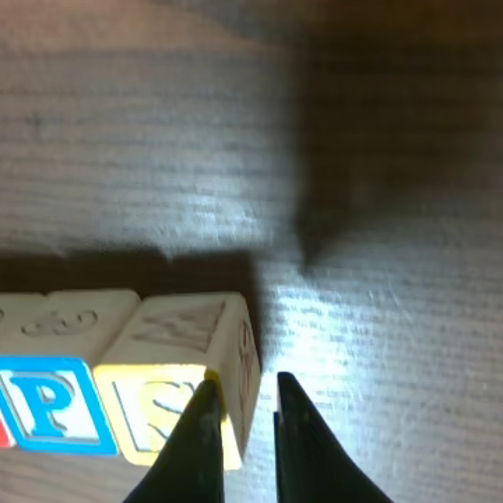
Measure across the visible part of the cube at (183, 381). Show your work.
Real size ≈ 4.2 cm
Edge pixels: (95, 381), (259, 381)
Size in the image = 259 − 95 = 164 px
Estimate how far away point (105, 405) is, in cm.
10.4
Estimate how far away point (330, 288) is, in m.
0.11
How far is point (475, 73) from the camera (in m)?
0.09
